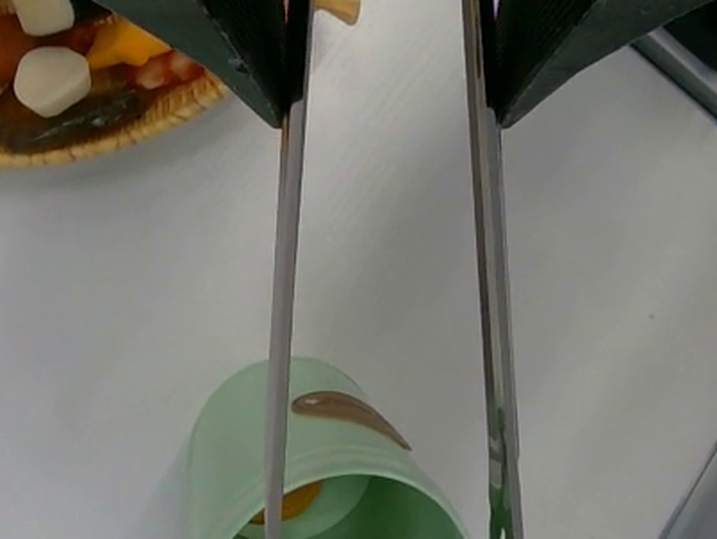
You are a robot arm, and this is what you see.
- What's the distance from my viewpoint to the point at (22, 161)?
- 32.3cm.
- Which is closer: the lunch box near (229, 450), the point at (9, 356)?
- The lunch box near (229, 450) is nearer.
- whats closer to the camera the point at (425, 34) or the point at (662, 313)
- Going with the point at (425, 34).
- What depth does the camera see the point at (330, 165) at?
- The point at (330, 165) sits about 38.5cm away.
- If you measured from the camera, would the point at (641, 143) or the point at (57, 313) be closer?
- The point at (57, 313) is nearer the lens.
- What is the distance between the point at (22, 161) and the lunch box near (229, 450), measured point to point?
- I'd say 16.3cm.
